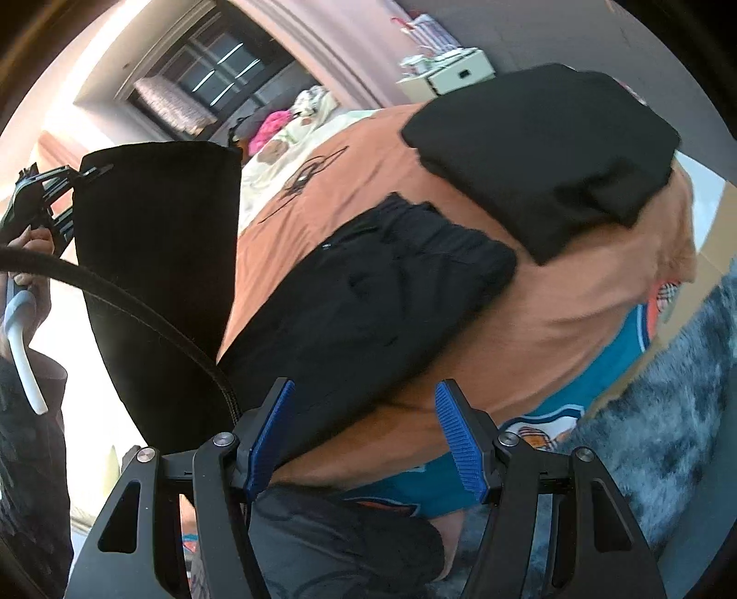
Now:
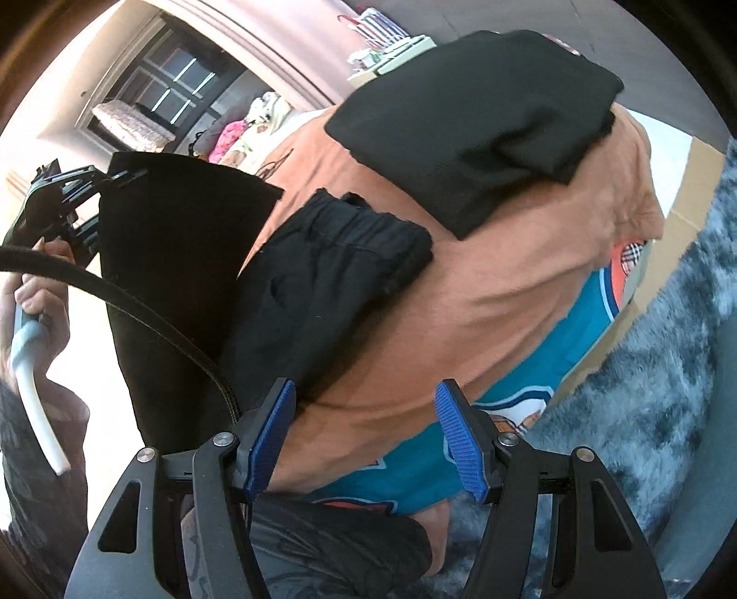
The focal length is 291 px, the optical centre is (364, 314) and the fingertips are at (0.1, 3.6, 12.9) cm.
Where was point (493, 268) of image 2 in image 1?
[566, 294]
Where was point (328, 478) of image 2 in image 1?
[374, 477]
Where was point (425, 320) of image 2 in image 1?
[506, 334]
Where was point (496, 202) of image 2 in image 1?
[570, 236]
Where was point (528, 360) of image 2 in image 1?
[576, 380]
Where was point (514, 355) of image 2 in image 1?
[568, 375]
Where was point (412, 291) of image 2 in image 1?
[494, 306]
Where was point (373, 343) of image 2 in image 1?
[453, 350]
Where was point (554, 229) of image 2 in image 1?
[617, 266]
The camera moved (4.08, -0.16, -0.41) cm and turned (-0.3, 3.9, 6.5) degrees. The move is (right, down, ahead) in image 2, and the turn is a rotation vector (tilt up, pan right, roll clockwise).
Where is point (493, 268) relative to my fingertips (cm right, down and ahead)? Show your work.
Match in image 1: (566, 294)
Lens distortion: too large to triangulate
Depth ~ 19.9 cm
Right of the camera ~ 9.6 cm
Down from the camera ~ -3.4 cm
Offset = (right, down, depth) - fingertips = (9.6, -3.4, 19.9) - (0.1, 3.6, 12.9) = (9.5, -7.0, 7.0) cm
Would closing now pinch that exact spot? no
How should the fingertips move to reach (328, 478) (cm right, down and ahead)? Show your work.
Match in image 1: (374, 477)
Lens distortion: too large to triangulate
Depth ~ 26.8 cm
Right of the camera ~ -3.8 cm
Down from the camera ~ 17.0 cm
Offset = (right, down, depth) - fingertips = (-3.8, 17.0, 26.8) - (0.1, 3.6, 12.9) = (-3.9, 13.4, 13.9) cm
Would closing now pinch that exact spot? no
